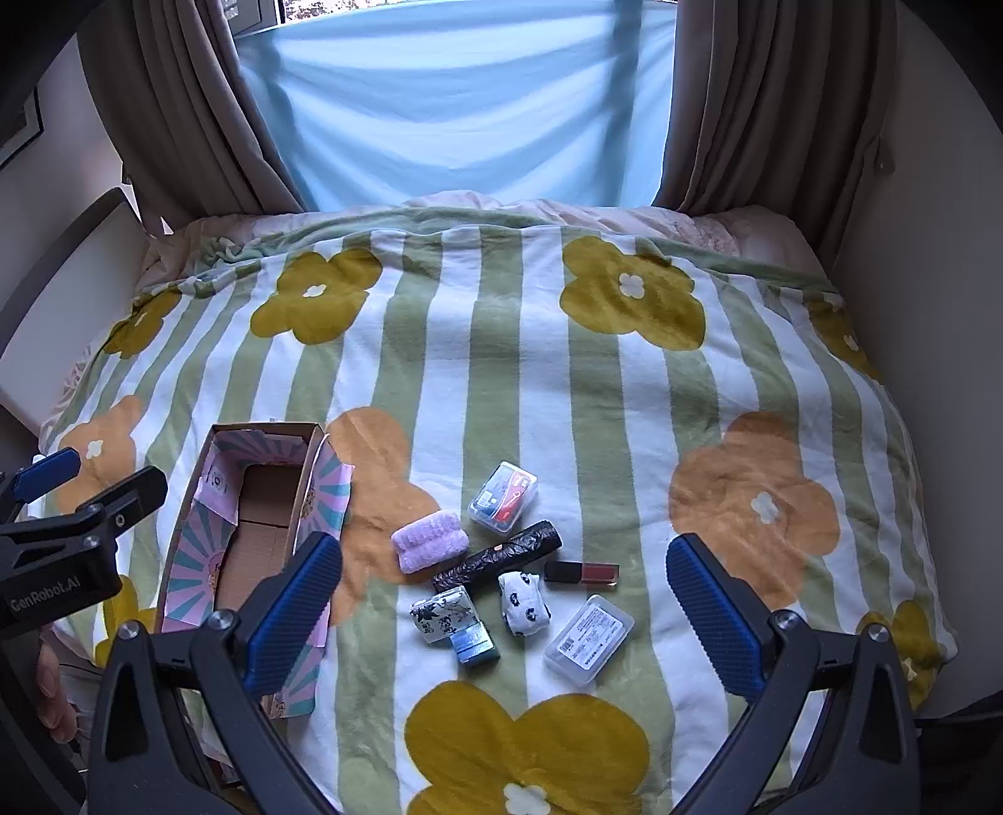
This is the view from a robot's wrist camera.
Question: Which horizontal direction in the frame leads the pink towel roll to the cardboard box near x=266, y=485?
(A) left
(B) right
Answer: A

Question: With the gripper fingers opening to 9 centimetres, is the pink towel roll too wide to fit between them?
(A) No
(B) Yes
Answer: A

